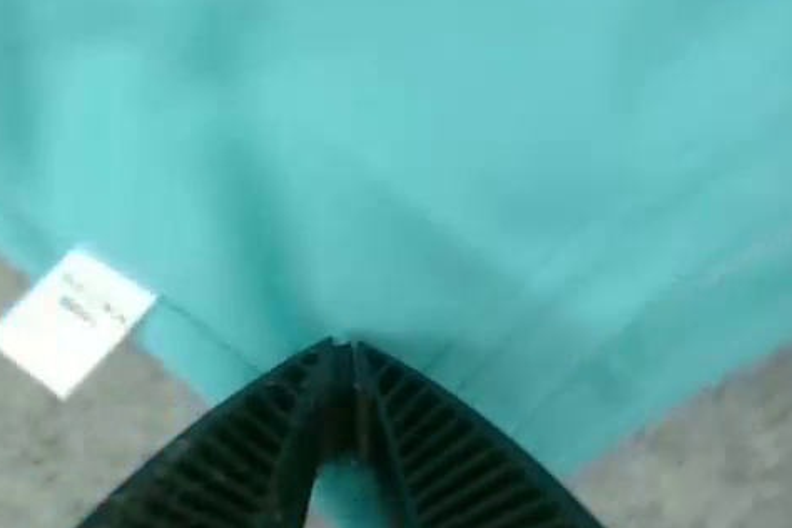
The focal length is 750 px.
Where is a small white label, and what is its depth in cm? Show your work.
Position in the image: (71, 319)
Opposite edges: (35, 283), (108, 353)
Apparent span = sqrt((108 - 35)**2 + (353 - 283)**2) = 101 px
Physical span ~ 2.1 cm
Distance from the camera = focal length * physical span / apparent span = 750 * 2.1 / 101 = 15.6 cm
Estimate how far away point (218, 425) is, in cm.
10.8
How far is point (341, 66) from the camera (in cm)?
13.3
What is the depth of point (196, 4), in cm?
13.0
